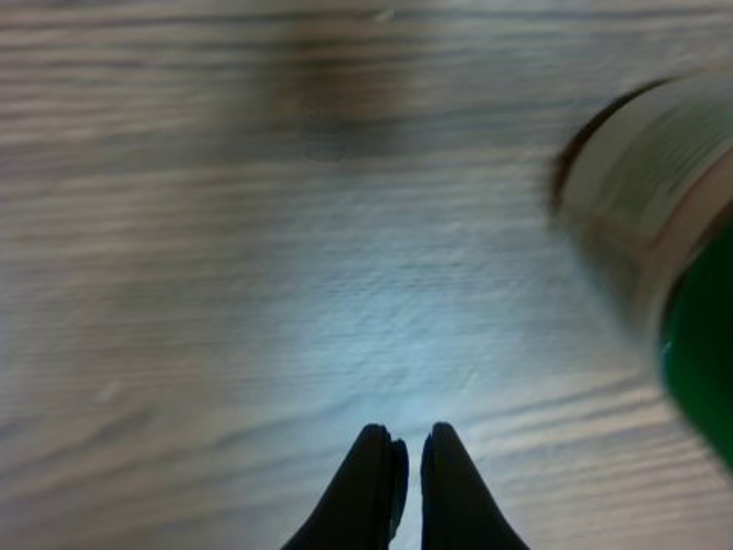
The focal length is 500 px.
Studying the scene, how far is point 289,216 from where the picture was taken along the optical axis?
14.0 cm

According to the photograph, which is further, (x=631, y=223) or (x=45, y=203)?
(x=45, y=203)

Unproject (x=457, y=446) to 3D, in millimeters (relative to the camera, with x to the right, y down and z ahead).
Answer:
(15, 28, 81)

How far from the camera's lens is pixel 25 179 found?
0.449 feet

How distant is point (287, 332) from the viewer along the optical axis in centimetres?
15.8

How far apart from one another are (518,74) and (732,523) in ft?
0.677

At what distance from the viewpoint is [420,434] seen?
6.96 inches

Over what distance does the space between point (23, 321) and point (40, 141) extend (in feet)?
0.195

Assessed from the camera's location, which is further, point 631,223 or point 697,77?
point 697,77

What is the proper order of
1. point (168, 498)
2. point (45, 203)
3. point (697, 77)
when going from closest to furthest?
point (697, 77)
point (45, 203)
point (168, 498)

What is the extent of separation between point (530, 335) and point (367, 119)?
0.276 ft

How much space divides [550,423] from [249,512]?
121 millimetres

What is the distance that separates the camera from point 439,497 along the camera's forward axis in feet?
0.224

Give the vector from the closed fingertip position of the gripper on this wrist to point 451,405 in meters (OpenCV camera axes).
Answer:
(0.025, 0.011, 0.075)

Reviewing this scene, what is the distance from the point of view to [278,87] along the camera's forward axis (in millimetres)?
124

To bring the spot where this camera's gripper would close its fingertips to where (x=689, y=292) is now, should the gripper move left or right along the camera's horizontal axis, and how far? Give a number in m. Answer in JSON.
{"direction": "right", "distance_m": 0.048}

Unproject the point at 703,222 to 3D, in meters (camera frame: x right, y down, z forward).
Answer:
(0.055, -0.009, 0.078)

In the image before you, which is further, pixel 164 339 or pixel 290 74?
pixel 164 339

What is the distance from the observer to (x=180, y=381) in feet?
0.551

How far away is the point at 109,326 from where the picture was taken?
158 mm

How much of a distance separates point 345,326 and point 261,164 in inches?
2.17

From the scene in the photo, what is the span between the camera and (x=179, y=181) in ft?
0.447

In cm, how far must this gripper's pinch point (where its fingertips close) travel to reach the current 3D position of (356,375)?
7.0

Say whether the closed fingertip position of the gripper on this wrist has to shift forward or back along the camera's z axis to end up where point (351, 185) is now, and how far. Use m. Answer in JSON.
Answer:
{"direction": "forward", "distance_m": 0.040}

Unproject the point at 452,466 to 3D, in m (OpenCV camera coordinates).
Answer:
(0.013, 0.029, 0.074)

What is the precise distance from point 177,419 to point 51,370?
4.3cm

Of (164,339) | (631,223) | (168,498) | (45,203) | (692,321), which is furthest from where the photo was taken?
(168,498)
